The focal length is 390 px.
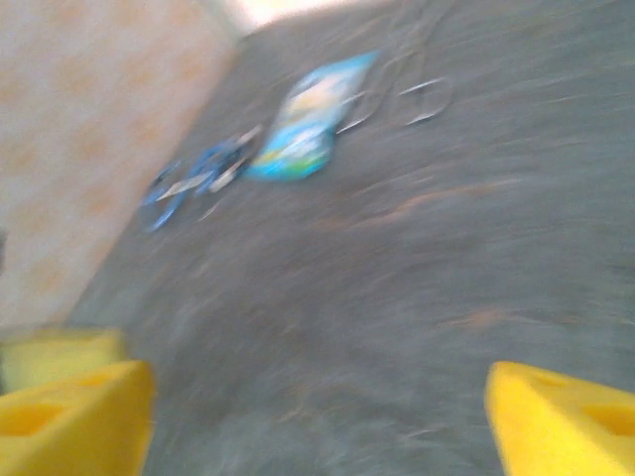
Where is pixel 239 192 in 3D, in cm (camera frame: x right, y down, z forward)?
(-9.9, -5.0, 46.7)

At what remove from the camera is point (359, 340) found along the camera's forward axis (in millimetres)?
291

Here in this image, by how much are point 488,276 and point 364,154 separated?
6.89 inches

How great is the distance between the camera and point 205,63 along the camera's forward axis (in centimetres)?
71.6

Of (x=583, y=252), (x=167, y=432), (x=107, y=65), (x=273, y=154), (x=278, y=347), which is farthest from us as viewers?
(x=107, y=65)

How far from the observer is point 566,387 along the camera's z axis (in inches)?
2.98

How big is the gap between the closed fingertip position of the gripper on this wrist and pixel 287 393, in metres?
0.23

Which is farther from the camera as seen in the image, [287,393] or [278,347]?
[278,347]

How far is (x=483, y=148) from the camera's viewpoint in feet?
1.01

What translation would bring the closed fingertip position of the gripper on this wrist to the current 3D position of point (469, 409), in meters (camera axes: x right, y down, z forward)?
(0.088, 0.069, 0.137)

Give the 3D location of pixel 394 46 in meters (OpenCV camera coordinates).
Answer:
(0.082, -0.212, 0.434)

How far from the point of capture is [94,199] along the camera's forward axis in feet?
2.08

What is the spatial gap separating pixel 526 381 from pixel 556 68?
1.031 ft

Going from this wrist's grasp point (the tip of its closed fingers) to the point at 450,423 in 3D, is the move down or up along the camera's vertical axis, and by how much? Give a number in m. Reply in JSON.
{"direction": "down", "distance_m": 0.079}

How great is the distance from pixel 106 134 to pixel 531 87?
0.61 metres

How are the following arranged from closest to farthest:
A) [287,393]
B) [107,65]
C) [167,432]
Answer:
[287,393] → [167,432] → [107,65]

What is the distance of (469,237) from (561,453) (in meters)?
0.23

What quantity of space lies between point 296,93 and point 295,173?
130mm

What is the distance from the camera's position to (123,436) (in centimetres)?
7.9

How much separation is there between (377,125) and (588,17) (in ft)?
0.62

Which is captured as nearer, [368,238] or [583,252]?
[583,252]

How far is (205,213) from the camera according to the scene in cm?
48.7

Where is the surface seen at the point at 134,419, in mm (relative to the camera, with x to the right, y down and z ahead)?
(-41, 40, 83)

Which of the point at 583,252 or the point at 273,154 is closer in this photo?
the point at 583,252

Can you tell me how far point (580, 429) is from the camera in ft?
0.20

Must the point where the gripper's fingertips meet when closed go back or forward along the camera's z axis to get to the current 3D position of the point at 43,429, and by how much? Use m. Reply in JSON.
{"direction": "back", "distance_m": 0.031}

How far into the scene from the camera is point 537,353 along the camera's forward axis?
224 millimetres
